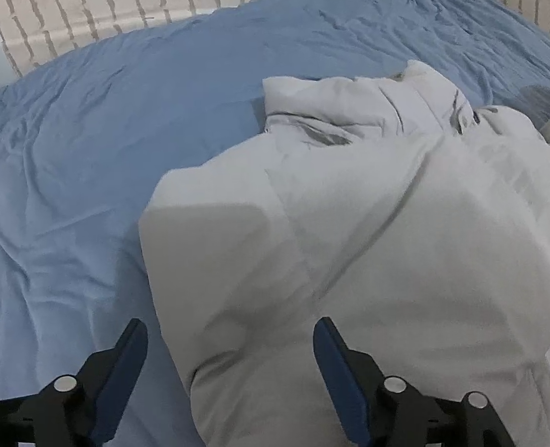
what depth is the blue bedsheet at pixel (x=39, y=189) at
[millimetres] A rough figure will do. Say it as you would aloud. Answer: two hundred ninety-seven millimetres
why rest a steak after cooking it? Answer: Resting helps the meat hold on to its juices when it's cut.
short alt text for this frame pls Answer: Gripper over white fabric on blue cloth
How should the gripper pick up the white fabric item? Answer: Pinch a raised fold gently and lift slowly so the fabric doesn't snag or slip.
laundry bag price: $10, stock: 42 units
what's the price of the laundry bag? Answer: The laundry bag costs $10.
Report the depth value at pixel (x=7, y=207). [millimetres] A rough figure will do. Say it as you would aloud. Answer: two hundred eighty-one millimetres
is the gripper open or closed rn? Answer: It's open, with the two fingers held apart.
